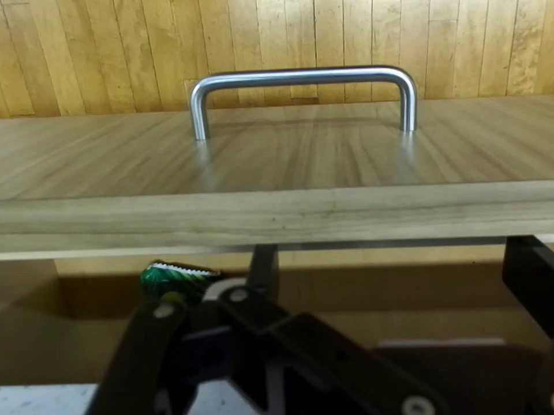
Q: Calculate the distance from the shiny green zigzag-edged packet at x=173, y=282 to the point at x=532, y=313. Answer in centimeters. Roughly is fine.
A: 19 centimeters
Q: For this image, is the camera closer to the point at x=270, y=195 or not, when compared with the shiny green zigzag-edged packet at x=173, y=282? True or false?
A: True
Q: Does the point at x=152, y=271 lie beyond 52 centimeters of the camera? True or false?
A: False
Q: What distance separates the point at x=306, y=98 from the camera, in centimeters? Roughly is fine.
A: 89 centimeters
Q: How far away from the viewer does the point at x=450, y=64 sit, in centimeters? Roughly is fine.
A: 84 centimeters
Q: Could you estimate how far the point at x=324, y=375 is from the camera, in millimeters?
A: 80 millimeters
